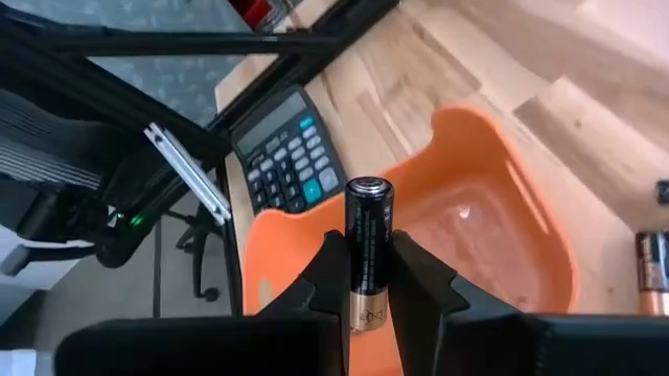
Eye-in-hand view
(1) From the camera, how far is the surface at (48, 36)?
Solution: 33.1 centimeters.
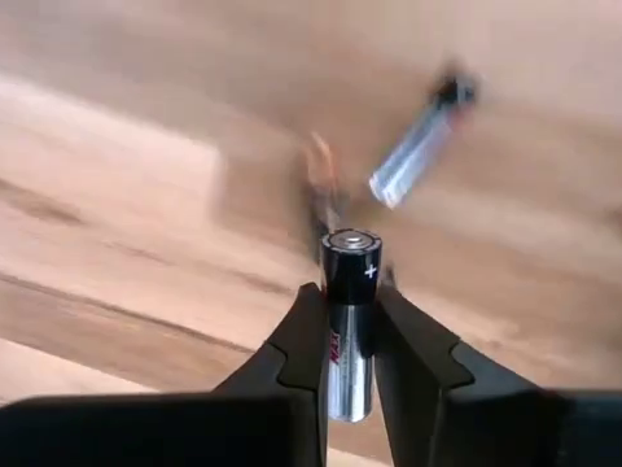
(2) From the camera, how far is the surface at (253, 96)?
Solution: 17.2 centimeters.
